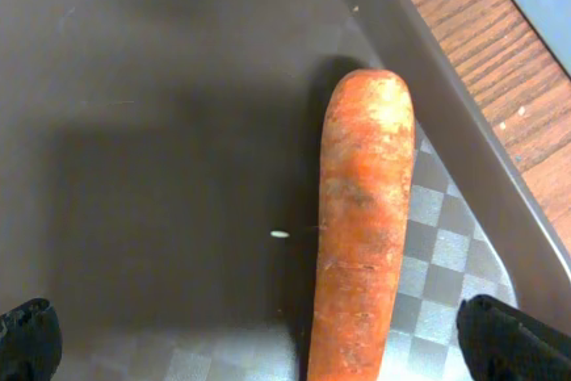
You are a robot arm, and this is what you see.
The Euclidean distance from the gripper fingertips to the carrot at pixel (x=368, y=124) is 64 mm.
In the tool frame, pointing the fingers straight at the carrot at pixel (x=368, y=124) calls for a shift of 33 mm right and 30 mm up.
